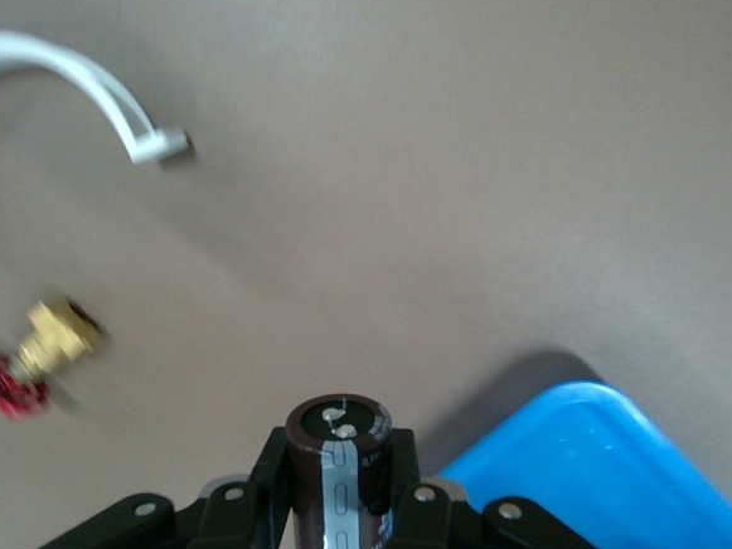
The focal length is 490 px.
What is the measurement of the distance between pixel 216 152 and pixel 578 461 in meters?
0.31

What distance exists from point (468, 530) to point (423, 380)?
0.701ft

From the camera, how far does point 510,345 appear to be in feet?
1.02

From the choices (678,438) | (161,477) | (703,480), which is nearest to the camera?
(703,480)

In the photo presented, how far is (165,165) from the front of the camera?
30.4 centimetres

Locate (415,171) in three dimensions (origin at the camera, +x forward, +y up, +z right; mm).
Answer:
(293, 61, 29)

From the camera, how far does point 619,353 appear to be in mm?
307

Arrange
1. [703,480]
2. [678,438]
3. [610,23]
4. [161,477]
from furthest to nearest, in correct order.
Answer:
[161,477]
[678,438]
[703,480]
[610,23]

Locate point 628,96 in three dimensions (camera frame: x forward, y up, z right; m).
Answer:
(0.275, 0.101, 0.148)

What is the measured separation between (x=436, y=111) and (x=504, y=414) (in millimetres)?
199

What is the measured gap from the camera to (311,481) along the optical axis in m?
0.13

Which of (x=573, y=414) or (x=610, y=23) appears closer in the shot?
(x=610, y=23)

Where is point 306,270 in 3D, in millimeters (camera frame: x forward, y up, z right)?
(312, 3, -38)

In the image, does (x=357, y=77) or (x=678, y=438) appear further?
(x=678, y=438)

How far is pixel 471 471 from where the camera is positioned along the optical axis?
299 mm

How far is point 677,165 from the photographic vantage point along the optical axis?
0.920 ft

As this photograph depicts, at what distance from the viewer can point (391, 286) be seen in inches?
12.18

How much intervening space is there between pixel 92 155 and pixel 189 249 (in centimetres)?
8.2

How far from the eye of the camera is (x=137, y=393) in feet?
1.12

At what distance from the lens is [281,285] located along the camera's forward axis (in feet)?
1.03

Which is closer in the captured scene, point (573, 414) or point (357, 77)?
point (357, 77)

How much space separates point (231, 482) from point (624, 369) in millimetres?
275

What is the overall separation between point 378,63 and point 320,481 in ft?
0.77
